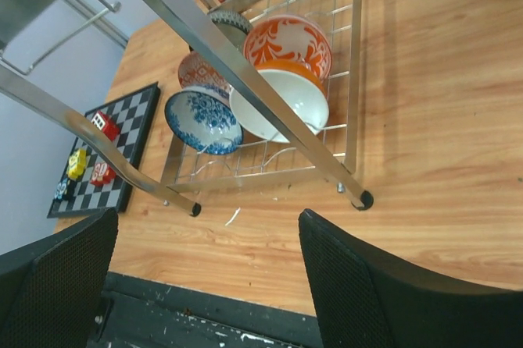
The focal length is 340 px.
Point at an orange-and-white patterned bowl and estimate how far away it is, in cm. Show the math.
Location: (286, 38)
Edge pixels: (248, 35), (330, 52)
Span in the image = sqrt((330 - 248)^2 + (52 - 35)^2) = 84 px
Physical span: about 10.6 cm
Depth = focal length * physical span / span in the image = 340 * 10.6 / 84 = 42.9 cm
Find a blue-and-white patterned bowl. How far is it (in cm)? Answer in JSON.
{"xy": [203, 124], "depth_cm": 52.3}
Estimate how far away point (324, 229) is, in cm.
11.3
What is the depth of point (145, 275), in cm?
55.5
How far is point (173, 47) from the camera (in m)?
0.837
